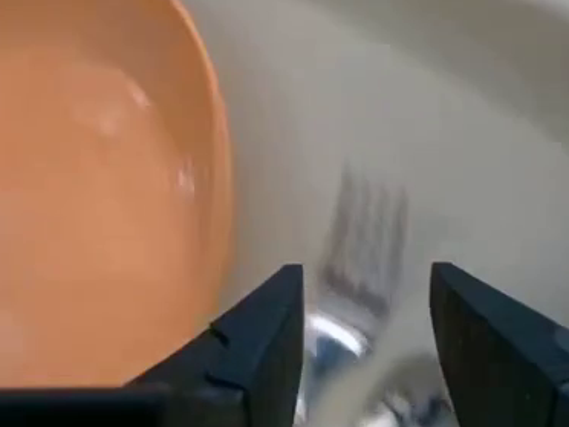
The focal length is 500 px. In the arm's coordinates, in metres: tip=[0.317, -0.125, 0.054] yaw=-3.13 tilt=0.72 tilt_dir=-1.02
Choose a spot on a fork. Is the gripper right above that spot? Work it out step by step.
Fork: pixel (357, 241)
Going straight down, the gripper lands at: (433, 297)
Offset right in the image ~ -0.026 m
Offset up in the image ~ 0.020 m
Image right, in the arm's axes = (cos(yaw), sin(yaw)) = (cos(-3.13), sin(-3.13)) = (-1.000, -0.012)
Image up, in the arm's axes = (-sin(yaw), cos(yaw)) = (0.012, -1.000)
Move = offset right * image right + offset up * image up = -0.026 * (-1.000, -0.012) + 0.020 * (0.012, -1.000) = (0.026, -0.020) m
New position = tip + move = (0.317, -0.125) + (0.026, -0.020) = (0.343, -0.145) m
Length of the move = sqrt(0.026**2 + (-0.020)**2) = 0.033 m
Lined up (within 0.02 m)? 0.033 >= 0.02, so no
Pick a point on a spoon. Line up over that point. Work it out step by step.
Spoon: pixel (418, 413)
Going straight down, the gripper lands at: (433, 297)
Offset right in the image ~ -0.006 m
Offset up in the image ~ -0.036 m
Image right, in the arm's axes = (cos(yaw), sin(yaw)) = (cos(-3.13), sin(-3.13)) = (-1.000, -0.012)
Image up, in the arm's axes = (-sin(yaw), cos(yaw)) = (0.012, -1.000)
Move = offset right * image right + offset up * image up = -0.006 * (-1.000, -0.012) + (-0.036) * (0.012, -1.000) = (0.006, 0.036) m
New position = tip + move = (0.317, -0.125) + (0.006, 0.036) = (0.323, -0.089) m
Length of the move = sqrt(0.006**2 + 0.036**2) = 0.036 m
Already lined up (within 0.02 m)? 0.036 >= 0.02, so no
